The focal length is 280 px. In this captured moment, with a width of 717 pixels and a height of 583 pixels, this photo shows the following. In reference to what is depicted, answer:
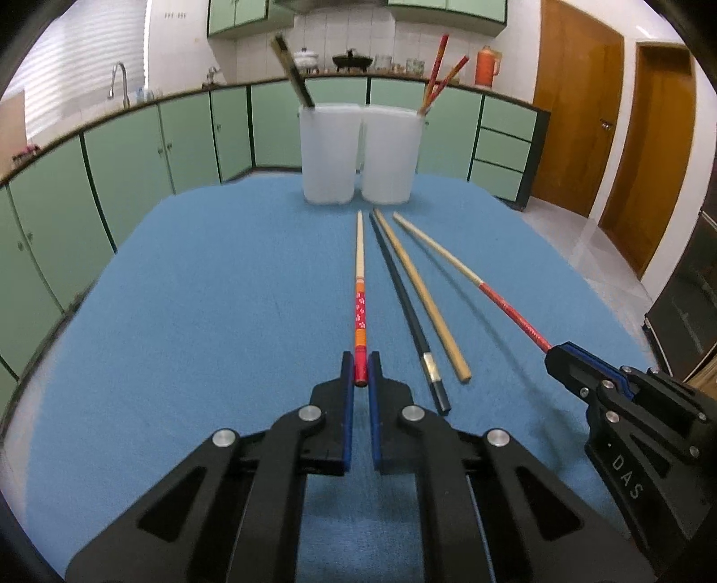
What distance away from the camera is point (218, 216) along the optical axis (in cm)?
31.1

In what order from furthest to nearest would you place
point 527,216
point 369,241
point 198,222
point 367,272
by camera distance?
point 527,216, point 198,222, point 369,241, point 367,272

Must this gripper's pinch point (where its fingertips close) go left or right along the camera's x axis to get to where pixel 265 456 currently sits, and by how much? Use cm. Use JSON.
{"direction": "left", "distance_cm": 2.2}

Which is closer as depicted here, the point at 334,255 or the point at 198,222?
the point at 334,255

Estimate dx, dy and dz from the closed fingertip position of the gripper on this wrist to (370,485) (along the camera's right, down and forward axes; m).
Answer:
(0.005, 0.059, -0.019)

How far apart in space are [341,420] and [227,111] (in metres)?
2.122

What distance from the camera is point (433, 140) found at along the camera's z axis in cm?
155.6

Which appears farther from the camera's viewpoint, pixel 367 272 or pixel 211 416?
pixel 367 272

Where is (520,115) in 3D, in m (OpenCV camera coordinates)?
(1.016, -1.129, 1.252)

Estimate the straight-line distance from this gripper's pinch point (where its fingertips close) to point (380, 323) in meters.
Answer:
0.067

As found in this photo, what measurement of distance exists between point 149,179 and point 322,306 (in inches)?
59.18

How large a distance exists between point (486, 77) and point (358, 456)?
1.993m

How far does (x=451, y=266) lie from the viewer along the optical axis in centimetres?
25.1

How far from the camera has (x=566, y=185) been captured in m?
1.853

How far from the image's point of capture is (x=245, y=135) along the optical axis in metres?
1.751

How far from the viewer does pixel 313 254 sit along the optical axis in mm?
252

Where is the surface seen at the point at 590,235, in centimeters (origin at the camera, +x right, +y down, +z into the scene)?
(188.0, -48.2, 162.0)

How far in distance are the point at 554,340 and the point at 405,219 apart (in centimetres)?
21.2

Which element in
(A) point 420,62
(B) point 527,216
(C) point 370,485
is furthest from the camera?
(B) point 527,216

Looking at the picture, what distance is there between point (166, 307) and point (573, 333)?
35.4 centimetres

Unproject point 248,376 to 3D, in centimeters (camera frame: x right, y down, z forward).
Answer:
(-6.9, 5.0, 15.5)

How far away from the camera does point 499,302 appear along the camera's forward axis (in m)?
0.185

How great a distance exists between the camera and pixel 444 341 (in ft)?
0.584

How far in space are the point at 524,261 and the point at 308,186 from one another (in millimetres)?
274

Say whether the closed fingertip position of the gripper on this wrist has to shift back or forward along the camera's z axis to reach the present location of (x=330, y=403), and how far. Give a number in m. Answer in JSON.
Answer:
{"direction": "back", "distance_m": 0.050}

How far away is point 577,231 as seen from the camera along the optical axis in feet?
5.318
